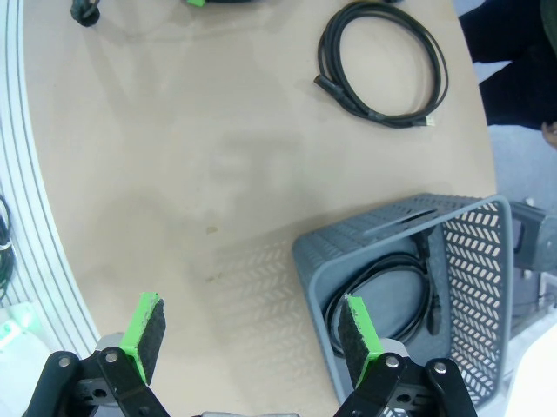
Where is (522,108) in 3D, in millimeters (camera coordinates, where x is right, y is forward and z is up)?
(572, 554, 250)

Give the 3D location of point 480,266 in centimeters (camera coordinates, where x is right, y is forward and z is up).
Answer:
(24.2, 32.2, -6.2)

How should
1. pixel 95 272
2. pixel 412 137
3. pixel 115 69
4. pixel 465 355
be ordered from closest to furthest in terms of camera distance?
pixel 115 69 → pixel 95 272 → pixel 412 137 → pixel 465 355

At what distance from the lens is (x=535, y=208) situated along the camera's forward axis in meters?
1.121

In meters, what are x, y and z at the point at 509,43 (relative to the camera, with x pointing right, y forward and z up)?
(0.536, 0.514, 0.397)

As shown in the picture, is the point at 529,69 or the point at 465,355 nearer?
the point at 465,355

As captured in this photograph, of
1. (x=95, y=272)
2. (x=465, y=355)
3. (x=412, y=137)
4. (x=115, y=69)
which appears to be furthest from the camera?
(x=465, y=355)

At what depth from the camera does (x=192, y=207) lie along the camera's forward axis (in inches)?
13.42

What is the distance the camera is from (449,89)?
1.188 ft

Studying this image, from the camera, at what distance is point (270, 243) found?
360 millimetres

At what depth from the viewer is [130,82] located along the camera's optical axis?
0.307 metres

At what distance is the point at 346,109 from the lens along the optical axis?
34.2 cm

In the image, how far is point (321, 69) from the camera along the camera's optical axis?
0.335m

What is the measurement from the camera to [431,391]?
77 mm

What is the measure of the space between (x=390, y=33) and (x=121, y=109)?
1.107 feet

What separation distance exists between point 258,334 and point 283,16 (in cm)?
38.7

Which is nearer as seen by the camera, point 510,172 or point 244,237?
point 244,237

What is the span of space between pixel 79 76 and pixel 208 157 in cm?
19.1

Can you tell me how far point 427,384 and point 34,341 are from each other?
1.612 ft

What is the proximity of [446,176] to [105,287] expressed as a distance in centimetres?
45.9

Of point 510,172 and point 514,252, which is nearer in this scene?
point 514,252

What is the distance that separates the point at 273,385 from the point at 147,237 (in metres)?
0.259

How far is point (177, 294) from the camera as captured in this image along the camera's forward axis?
1.163 ft
